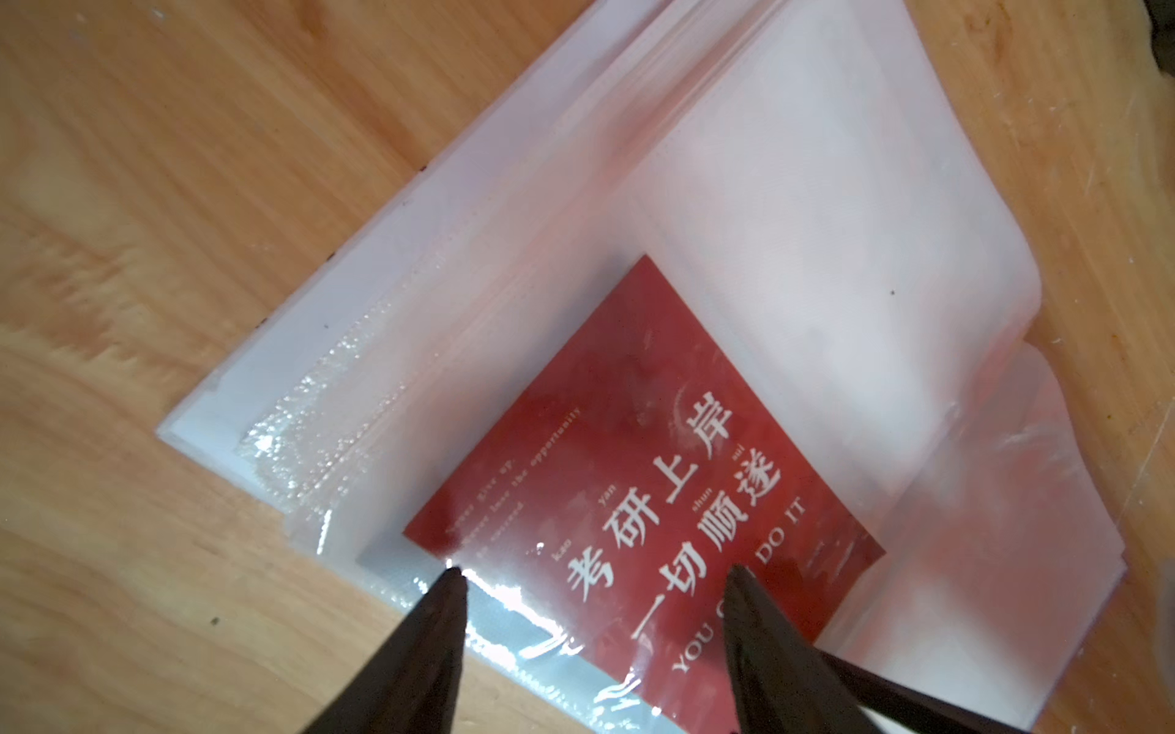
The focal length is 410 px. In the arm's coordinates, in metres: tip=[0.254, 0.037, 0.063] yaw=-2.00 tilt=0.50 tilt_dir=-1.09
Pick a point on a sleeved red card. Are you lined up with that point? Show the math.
Sleeved red card: pixel (638, 480)
Going straight down, the gripper lands at: (557, 529)
Error right in the image ~ 0.027 m
Error up in the image ~ 0.011 m
Image right, in the arm's axes = (cos(yaw), sin(yaw)) = (cos(-2.00), sin(-2.00)) = (-0.416, -0.909)
Image up, in the arm's axes = (-sin(yaw), cos(yaw)) = (0.909, -0.416)
Move = error right * image right + error up * image up = 0.027 * (-0.416, -0.909) + 0.011 * (0.909, -0.416) = (-0.001, -0.029) m
New position = tip + move = (0.254, 0.037) + (-0.001, -0.029) = (0.253, 0.008) m
Length of the move = sqrt((-0.001)**2 + (-0.029)**2) = 0.029 m
Lined up (within 0.02 m)? 0.029 >= 0.02, so no
